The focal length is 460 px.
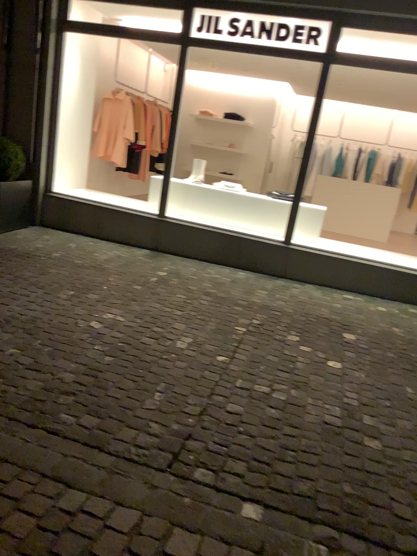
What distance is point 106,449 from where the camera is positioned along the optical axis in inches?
80.1

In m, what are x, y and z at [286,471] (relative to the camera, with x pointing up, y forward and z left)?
(-0.90, 2.08, -0.36)

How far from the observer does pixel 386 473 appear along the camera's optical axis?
84.9 inches

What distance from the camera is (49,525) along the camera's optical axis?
1.59m

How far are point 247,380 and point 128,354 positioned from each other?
77cm

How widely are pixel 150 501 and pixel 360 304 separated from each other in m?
3.42

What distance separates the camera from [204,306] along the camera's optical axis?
3.93 m

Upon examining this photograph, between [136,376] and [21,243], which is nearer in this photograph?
[136,376]

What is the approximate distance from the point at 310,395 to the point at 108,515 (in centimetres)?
146

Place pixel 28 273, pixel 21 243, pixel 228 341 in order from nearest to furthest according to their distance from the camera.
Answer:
pixel 228 341 < pixel 28 273 < pixel 21 243

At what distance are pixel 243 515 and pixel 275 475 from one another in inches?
12.2

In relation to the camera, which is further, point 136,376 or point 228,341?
point 228,341

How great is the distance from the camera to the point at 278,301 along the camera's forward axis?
4.34 metres

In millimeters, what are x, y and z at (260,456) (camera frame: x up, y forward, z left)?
(-866, 2156, -249)

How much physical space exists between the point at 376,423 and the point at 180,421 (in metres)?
1.10

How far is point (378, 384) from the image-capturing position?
9.86 ft

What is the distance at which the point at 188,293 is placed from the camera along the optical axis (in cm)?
419

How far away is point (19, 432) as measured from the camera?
206cm

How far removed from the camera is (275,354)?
326 cm

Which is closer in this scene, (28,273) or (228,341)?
(228,341)

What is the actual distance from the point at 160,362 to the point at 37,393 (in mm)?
778

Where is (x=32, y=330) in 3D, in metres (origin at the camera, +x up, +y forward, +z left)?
(-0.38, 3.02, 1.15)

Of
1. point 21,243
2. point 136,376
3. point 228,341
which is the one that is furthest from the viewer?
point 21,243
